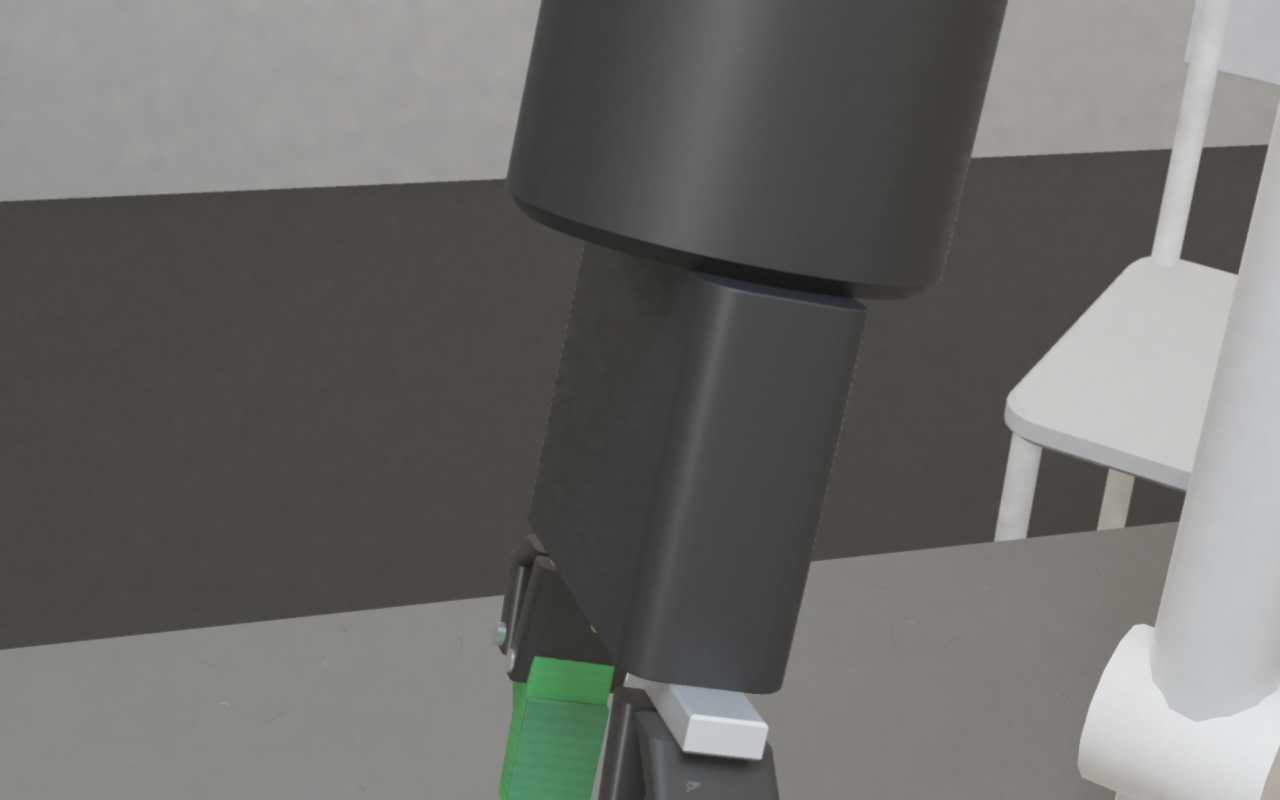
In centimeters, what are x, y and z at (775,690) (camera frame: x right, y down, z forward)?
(2.1, 4.5, 35.0)

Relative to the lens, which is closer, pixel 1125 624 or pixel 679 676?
pixel 679 676

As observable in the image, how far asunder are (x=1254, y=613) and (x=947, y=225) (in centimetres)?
44.4

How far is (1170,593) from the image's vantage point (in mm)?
782

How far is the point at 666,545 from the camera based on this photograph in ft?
1.114

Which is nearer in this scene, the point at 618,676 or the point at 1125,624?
the point at 618,676

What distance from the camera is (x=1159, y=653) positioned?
0.789m

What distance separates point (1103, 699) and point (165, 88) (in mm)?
2733

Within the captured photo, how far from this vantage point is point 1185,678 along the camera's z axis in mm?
780

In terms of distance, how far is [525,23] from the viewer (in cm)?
343.5

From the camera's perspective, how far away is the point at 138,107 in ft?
10.940

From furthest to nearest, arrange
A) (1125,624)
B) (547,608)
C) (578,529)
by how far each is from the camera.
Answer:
(1125,624)
(547,608)
(578,529)

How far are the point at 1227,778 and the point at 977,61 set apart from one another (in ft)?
1.597

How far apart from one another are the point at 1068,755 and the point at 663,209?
0.691 metres

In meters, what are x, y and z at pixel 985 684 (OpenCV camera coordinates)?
(0.155, 0.128, 1.022)

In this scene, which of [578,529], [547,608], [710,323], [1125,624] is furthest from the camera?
[1125,624]

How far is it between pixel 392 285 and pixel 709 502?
288.6cm

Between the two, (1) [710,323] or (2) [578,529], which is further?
(2) [578,529]

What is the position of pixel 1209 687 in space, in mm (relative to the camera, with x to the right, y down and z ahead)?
(194, 98, 777)

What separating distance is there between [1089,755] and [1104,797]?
0.162 meters

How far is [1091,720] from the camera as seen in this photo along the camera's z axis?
31.46 inches

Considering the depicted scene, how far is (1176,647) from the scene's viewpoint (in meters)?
0.780

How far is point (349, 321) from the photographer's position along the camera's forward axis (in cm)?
309.1
